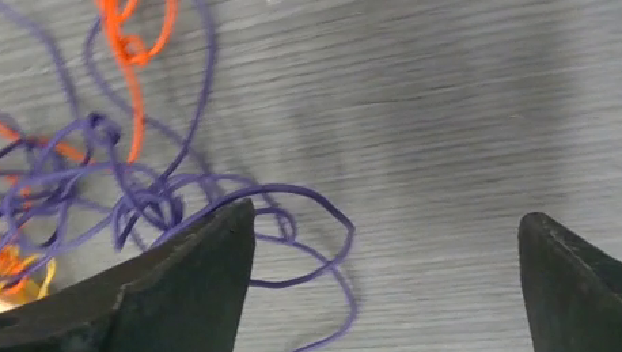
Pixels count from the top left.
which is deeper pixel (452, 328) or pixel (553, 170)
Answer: pixel (452, 328)
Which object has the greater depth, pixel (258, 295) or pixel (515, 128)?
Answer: pixel (258, 295)
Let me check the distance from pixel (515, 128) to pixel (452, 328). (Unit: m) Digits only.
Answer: 0.071
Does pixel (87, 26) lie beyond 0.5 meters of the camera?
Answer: No
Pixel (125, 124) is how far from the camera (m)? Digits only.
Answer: 0.213
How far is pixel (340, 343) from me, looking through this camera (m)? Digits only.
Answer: 0.209
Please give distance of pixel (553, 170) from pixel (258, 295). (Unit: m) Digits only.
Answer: 0.111
